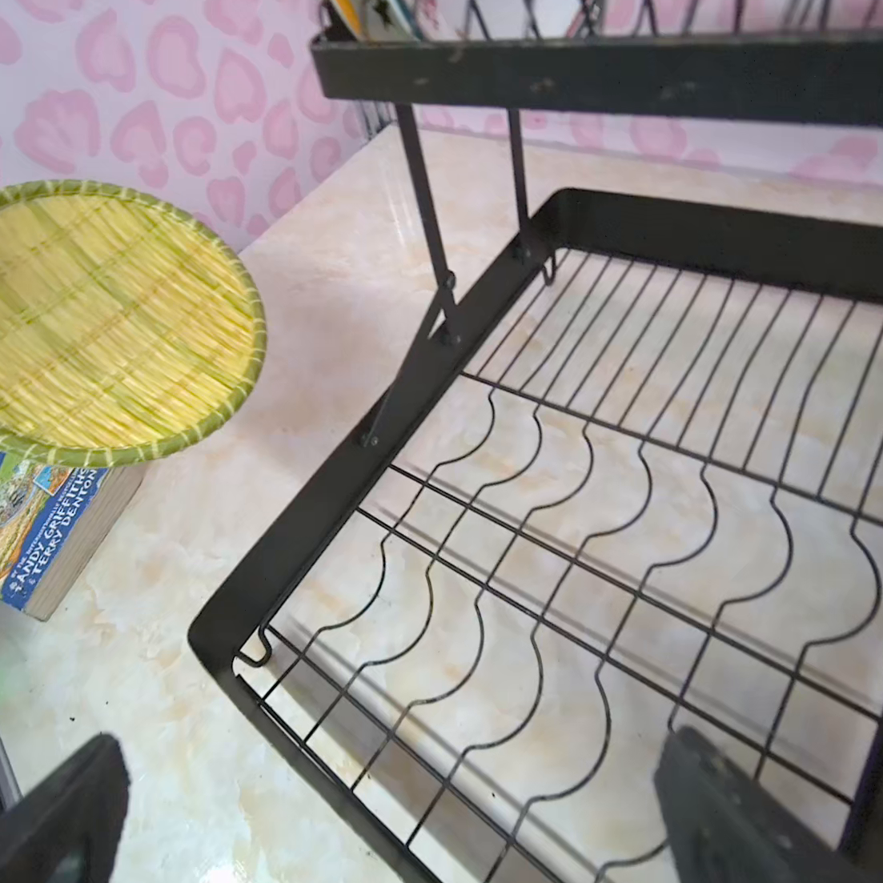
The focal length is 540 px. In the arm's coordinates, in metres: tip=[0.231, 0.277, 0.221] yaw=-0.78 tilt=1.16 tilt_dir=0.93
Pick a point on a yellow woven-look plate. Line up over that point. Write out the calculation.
Yellow woven-look plate: pixel (94, 359)
Where the gripper would land: (514, 858)
Offset right in the image ≈ -0.183 m
Offset up in the image ≈ 0.212 m
Image right, in the arm's axes = (cos(yaw), sin(yaw)) = (cos(-0.78), sin(-0.78)) = (0.711, -0.703)
Image up, in the arm's axes = (-sin(yaw), cos(yaw)) = (0.703, 0.711)
Move = offset right × image right + offset up × image up = -0.183 × (0.711, -0.703) + 0.212 × (0.703, 0.711) = (0.019, 0.279) m
Goal = tip + move = (0.231, 0.277) + (0.019, 0.279) = (0.250, 0.556) m
Length of the move = √(0.019² + 0.279²) = 0.280 m
Lined up to begin with (within 0.02 m)? 0.280 ≥ 0.02, so no
